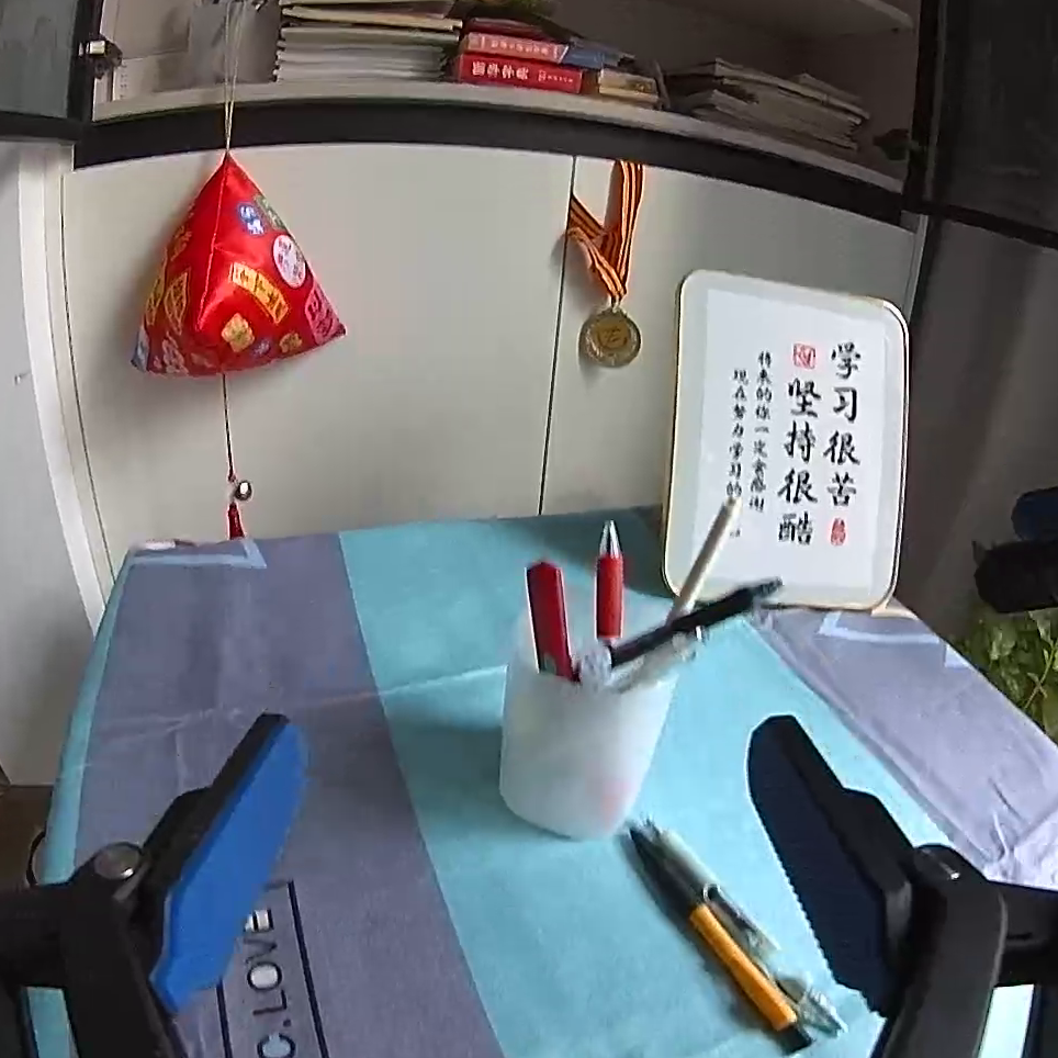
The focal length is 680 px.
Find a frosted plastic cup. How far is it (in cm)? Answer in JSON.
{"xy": [577, 753], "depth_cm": 26.4}
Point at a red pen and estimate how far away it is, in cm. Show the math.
Position in the image: (547, 605)
Edges: (542, 561), (556, 675)
Size in pixels = sqrt((556 - 542)^2 + (675 - 561)^2) = 115 px
Real size ≈ 4.5 cm
Depth = focal length * real size / size in pixels = 680 * 4.5 / 115 = 26.6 cm
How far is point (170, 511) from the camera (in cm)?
66.8
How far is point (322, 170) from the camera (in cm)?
54.6
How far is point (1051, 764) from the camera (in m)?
0.332
